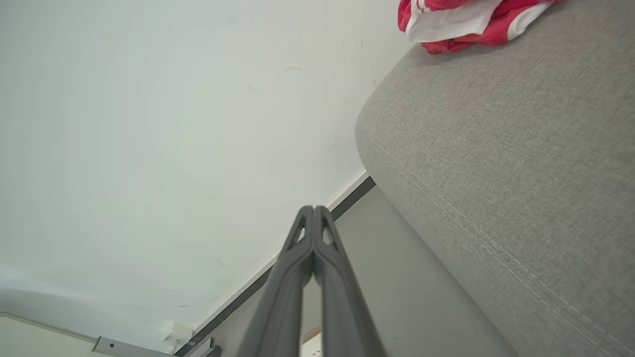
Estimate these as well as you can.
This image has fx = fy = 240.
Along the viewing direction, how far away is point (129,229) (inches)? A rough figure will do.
29 in
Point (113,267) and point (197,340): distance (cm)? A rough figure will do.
47 cm
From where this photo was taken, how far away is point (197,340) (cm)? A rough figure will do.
101 cm
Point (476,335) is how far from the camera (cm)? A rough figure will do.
40 cm
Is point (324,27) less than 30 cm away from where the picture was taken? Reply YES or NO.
NO
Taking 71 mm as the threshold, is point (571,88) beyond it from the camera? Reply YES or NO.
YES
